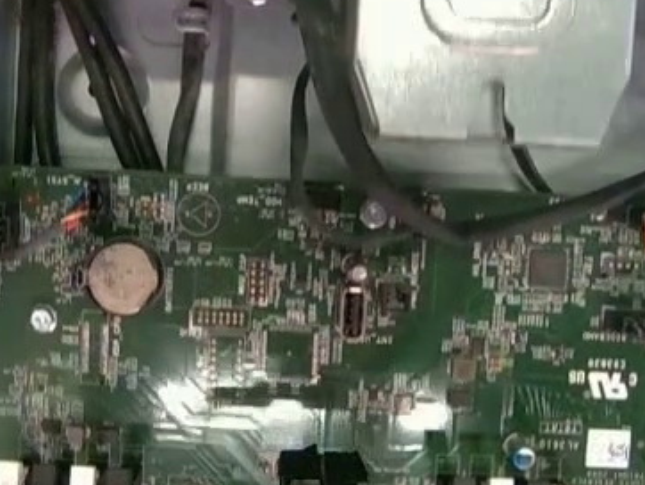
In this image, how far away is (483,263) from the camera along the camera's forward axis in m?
0.212

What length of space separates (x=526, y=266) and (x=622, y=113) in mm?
59

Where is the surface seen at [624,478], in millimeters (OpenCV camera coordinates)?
(92, 72, 222)

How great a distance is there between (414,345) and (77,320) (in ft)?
0.330

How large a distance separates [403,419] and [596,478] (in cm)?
6.2

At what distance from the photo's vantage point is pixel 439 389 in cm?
21.6

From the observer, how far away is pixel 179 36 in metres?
0.216

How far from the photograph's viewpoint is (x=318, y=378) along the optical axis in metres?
0.213

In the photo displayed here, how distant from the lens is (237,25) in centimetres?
21.4

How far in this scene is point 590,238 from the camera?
0.702 feet

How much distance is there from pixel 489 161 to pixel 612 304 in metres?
0.056

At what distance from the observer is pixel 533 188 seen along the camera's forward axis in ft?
0.726

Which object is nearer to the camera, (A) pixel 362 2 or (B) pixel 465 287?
(A) pixel 362 2

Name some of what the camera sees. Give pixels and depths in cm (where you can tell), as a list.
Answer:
- green motherboard (248,311): 21.0 cm
- loose black cables (346,131)

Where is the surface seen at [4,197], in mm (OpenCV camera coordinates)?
(-92, -13, 199)

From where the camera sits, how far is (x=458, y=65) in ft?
0.403

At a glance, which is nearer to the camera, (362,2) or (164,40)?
(362,2)
